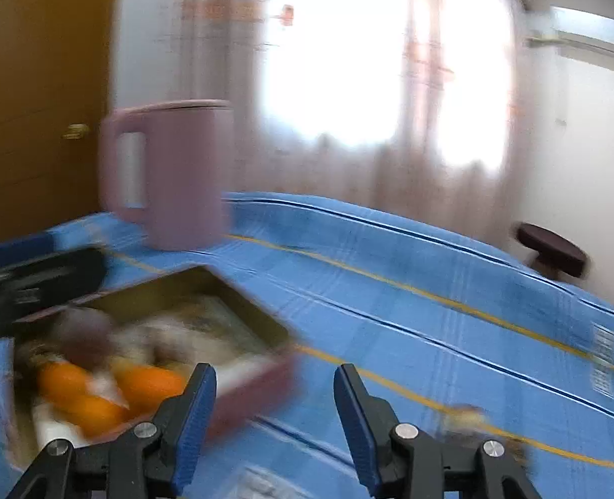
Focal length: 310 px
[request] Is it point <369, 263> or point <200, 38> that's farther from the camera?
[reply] point <200, 38>
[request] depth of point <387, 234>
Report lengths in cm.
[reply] 40.5 centimetres
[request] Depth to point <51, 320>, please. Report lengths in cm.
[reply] 17.4 centimetres
